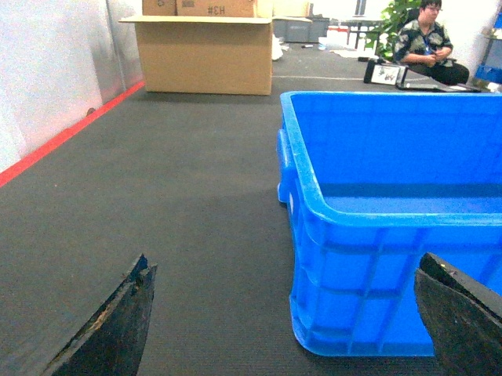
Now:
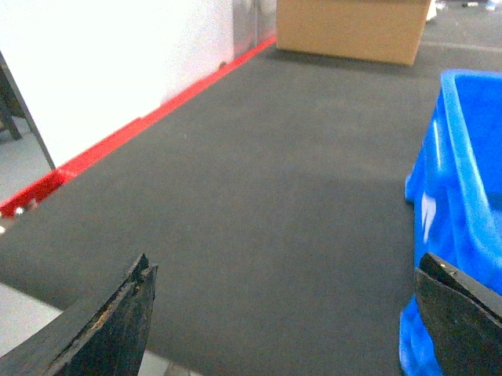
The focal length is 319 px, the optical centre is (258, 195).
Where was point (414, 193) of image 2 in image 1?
[284, 196]
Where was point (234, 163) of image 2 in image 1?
[115, 202]
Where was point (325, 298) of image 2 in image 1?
[223, 304]
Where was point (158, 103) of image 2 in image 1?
[16, 157]
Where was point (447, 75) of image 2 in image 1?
[285, 96]
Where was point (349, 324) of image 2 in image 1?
[248, 320]
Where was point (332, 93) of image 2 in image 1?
[205, 125]
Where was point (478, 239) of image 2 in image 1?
[310, 205]
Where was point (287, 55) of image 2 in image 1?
[157, 96]
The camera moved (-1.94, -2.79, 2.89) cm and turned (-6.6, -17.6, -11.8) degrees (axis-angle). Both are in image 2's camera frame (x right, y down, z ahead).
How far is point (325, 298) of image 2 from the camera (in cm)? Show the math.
In image 1: (223, 304)
Lens distortion: small
Corrected for the turn = (223, 304) rotated by (6.6, 17.6, 11.8) degrees = (303, 266)
Shift in y = 266 - 298 = -32 px
Pixels from centre = 266 - 195 = 71 px
Depth = (focal length * move down - pixels from centre * move ahead) / shift = (319 * (-2.79) - 71 * 2.89) / (-32) = (-890.01 - 205.19) / (-32) = -1095.2 / (-32) = 34.2 cm
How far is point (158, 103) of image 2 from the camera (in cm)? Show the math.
In image 1: (16, 157)
Lens distortion: small
Corrected for the turn = (16, 157) rotated by (6.6, 17.6, 11.8) degrees = (154, 94)
Shift in y = 94 - 103 = -9 px, too small to triangulate
Estimated depth: about 76.9 cm
